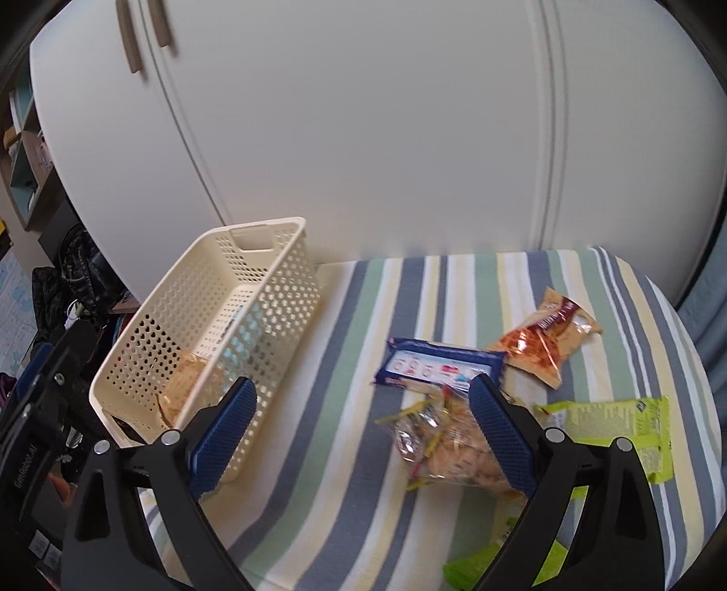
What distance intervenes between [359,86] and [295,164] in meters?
0.121

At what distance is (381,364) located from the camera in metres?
0.275

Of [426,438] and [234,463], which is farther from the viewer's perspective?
[234,463]

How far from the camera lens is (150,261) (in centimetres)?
46.0

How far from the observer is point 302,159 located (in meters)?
0.293

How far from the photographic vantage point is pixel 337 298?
1.150 feet

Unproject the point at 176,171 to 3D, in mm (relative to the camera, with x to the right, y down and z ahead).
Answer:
(-269, -186, 307)

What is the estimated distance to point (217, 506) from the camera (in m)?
0.181

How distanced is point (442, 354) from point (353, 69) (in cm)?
28.9

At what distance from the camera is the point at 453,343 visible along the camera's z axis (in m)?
0.273

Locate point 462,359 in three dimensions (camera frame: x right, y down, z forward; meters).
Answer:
(0.085, 0.051, 0.223)

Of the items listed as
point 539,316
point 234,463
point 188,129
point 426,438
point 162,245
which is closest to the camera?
point 426,438

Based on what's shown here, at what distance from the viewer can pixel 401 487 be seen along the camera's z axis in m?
0.189

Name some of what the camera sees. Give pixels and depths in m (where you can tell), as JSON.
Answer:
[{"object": "cream perforated basket", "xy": [199, 291], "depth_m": 0.352}, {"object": "clear cracker bag", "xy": [447, 448]}, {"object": "lime-green packet", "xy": [622, 427]}, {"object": "striped bedspread", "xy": [345, 454], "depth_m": 0.218}, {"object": "dark-blue packet", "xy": [436, 366], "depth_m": 0.227}, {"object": "orange packet", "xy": [543, 336], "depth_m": 0.211}]

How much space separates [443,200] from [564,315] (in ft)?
0.615

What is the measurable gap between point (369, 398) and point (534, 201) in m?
0.296

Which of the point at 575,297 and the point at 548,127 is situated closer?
the point at 548,127

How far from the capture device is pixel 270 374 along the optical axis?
0.260 metres
